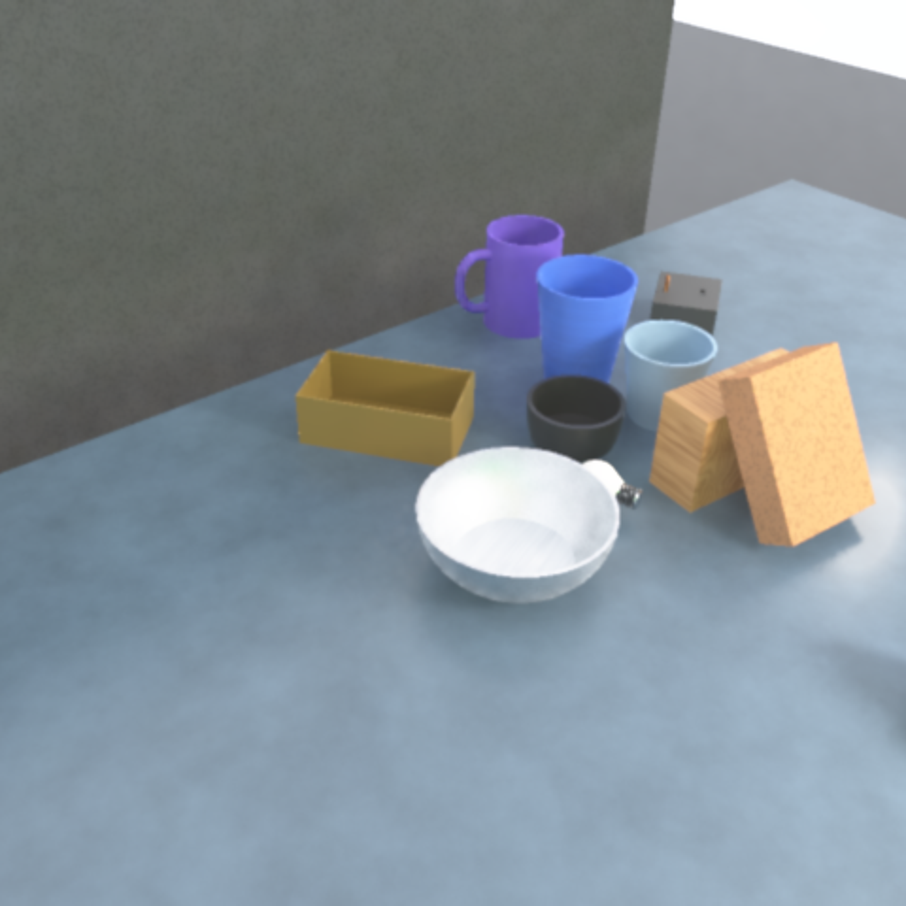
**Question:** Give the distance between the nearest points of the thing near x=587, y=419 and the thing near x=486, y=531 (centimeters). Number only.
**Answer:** 5.7

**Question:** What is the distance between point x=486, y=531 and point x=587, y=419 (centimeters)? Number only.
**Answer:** 18.3

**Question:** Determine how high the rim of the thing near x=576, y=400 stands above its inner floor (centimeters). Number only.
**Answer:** 3.6

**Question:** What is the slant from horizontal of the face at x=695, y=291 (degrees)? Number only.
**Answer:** 1

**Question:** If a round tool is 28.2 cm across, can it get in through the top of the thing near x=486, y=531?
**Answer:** No.

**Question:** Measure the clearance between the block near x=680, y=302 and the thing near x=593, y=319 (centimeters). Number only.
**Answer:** 8.9

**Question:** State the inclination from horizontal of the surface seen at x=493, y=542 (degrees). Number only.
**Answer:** 0

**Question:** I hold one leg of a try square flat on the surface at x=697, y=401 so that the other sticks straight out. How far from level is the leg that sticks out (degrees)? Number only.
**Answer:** 89

